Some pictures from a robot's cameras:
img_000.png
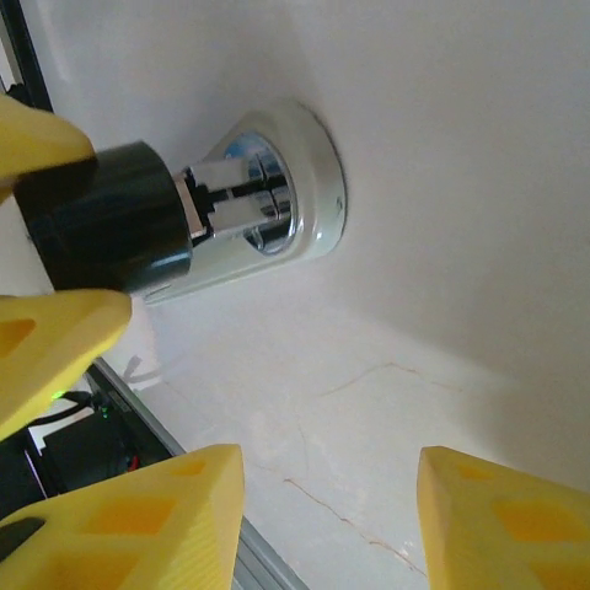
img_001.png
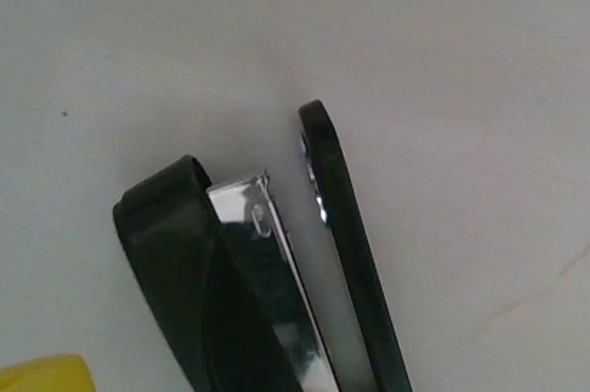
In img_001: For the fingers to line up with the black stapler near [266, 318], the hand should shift 28 mm left.
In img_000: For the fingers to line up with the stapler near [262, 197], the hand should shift 14 mm left.
